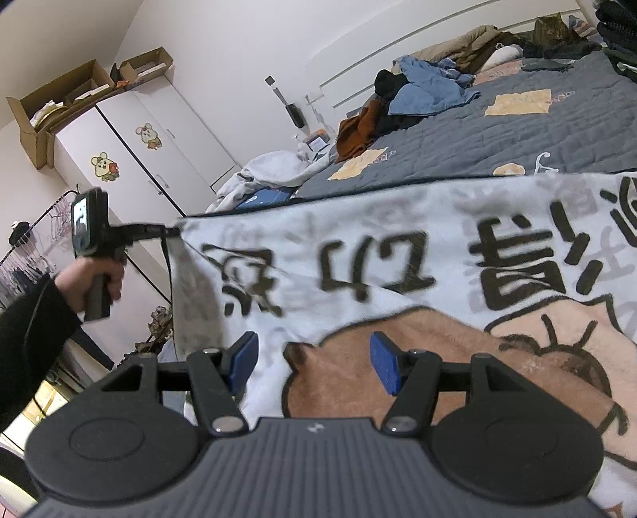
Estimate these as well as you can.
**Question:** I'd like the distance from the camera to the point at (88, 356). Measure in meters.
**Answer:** The point at (88, 356) sits about 1.631 meters away.

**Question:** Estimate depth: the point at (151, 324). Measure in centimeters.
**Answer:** 189.8 centimeters or so.

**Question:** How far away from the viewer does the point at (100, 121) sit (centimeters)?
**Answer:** Approximately 149.8 centimeters.

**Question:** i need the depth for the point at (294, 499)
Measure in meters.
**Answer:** Its depth is about 0.037 meters.

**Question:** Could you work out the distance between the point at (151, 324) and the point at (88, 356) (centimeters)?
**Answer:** Just about 59.5 centimeters.

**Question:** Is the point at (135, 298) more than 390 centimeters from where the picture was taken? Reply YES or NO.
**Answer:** NO.

